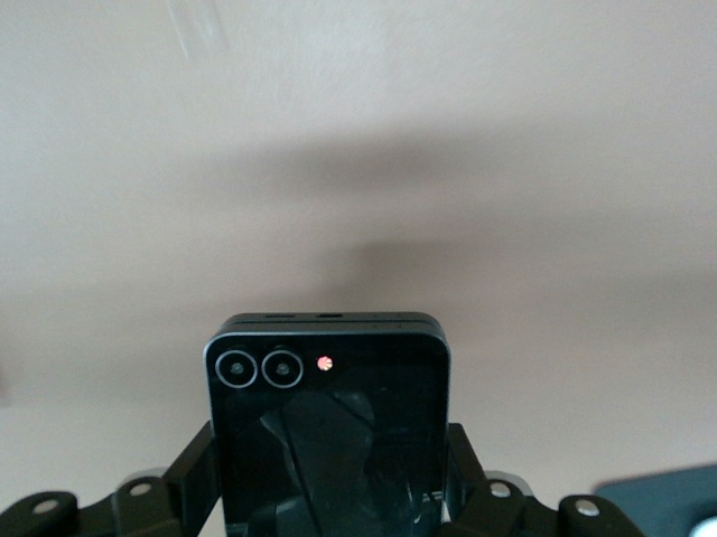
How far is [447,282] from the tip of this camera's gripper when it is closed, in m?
0.135

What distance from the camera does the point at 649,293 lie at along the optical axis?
0.885ft

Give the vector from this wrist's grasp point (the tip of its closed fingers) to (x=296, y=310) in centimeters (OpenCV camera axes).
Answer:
(-3.2, -3.8, 11.5)

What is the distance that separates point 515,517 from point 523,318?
19.4 cm

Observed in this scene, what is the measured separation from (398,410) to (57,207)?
9.58 inches

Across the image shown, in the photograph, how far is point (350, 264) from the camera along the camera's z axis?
267 mm

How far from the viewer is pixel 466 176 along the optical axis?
0.802 ft

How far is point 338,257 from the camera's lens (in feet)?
0.870

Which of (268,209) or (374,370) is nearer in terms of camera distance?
(374,370)

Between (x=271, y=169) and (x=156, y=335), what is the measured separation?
139 millimetres

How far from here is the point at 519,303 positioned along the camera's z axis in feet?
0.901

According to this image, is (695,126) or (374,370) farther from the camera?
(695,126)

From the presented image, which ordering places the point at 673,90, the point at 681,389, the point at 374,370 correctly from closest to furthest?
the point at 374,370, the point at 673,90, the point at 681,389

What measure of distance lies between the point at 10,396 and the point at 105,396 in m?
0.070

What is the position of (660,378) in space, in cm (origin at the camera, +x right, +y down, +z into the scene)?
(20.4, 7.2, 29.4)

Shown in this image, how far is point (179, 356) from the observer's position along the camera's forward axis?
0.968 ft

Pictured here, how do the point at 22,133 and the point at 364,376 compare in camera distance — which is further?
the point at 22,133

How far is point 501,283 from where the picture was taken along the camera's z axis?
269mm

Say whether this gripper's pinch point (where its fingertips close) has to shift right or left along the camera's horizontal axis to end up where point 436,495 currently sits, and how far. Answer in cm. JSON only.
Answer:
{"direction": "right", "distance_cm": 3.4}

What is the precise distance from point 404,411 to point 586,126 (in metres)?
0.192

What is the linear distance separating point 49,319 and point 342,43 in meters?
0.255

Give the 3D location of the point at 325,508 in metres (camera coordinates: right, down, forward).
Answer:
(-0.012, 0.075, 0.137)

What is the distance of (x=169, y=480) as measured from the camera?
11.7 centimetres

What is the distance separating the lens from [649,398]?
0.301 m

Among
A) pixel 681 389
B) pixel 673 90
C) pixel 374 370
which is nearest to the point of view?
pixel 374 370

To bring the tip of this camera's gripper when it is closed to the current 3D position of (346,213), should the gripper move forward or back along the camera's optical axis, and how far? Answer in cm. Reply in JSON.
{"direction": "forward", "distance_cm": 9.0}

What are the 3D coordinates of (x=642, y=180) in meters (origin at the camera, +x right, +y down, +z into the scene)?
(0.158, -0.052, 0.243)
